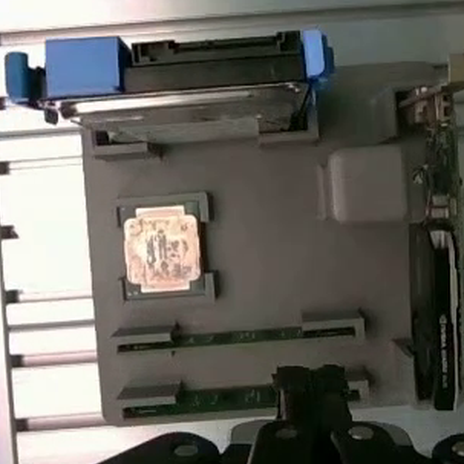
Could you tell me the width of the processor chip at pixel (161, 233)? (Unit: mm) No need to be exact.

43

